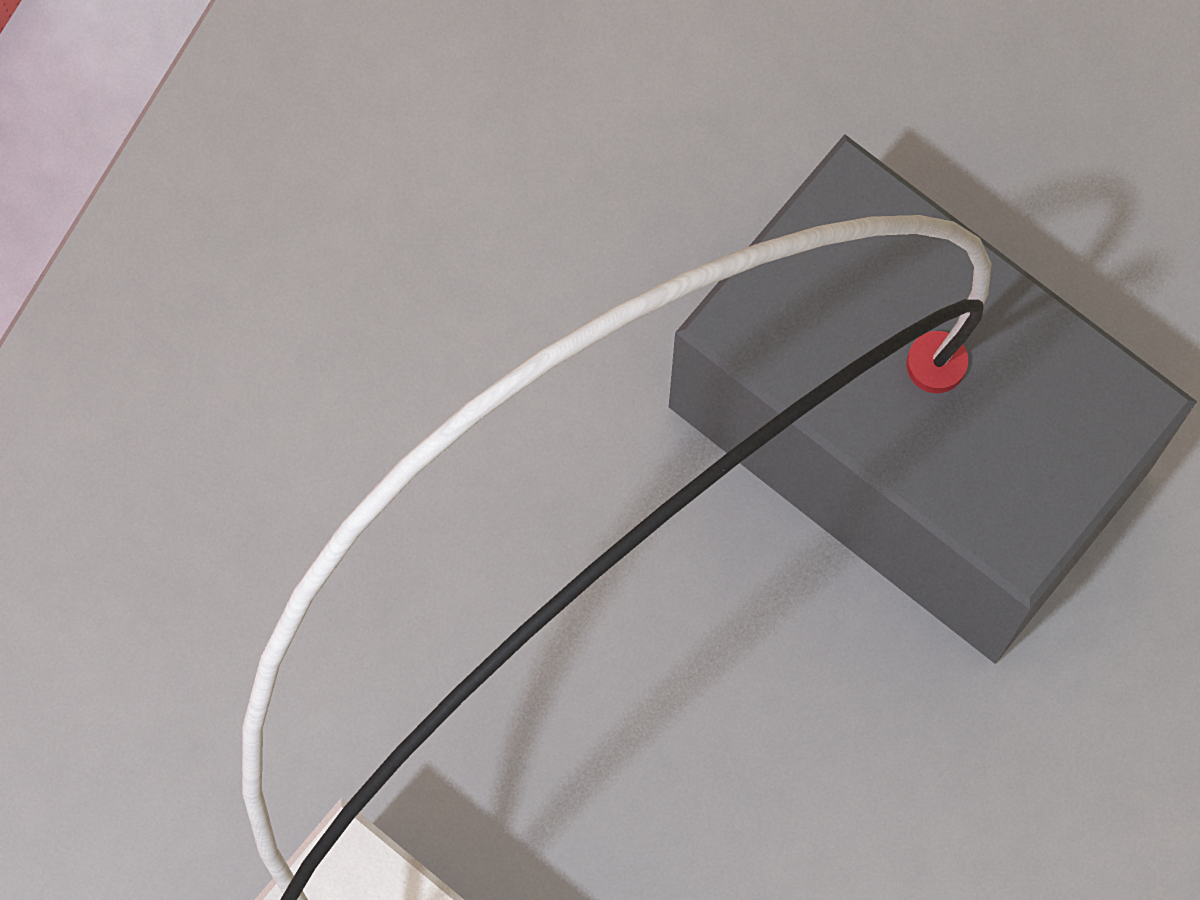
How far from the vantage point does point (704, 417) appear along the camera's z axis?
2.960 ft

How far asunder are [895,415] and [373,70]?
0.21 meters

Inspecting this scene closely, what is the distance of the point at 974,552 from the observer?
832 mm

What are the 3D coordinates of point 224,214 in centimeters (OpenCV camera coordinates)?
(-11.3, -7.1, 93.9)

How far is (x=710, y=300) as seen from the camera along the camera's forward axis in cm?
85.1

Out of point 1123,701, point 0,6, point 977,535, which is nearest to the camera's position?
point 977,535

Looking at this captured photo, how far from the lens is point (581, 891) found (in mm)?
886

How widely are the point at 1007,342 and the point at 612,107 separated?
165mm

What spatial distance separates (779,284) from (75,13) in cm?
102.6

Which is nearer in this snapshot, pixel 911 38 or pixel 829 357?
pixel 829 357

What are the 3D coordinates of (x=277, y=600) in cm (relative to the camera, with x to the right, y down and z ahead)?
(-9.4, 4.4, 90.8)

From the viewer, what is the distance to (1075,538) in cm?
83.3

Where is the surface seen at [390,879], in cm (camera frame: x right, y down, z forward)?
(-5.5, 11.2, 81.3)

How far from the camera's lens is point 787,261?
0.85 meters

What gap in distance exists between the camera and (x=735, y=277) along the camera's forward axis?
0.85 metres

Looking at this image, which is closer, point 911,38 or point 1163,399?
point 1163,399

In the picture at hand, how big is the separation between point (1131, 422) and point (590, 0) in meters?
0.23

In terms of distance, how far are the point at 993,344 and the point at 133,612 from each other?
26.1 centimetres

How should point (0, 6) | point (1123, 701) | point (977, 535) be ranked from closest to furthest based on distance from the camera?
point (977, 535), point (1123, 701), point (0, 6)

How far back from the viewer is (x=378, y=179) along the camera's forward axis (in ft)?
3.09

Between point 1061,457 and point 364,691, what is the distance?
8.38 inches

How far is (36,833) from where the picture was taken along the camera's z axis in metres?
0.89
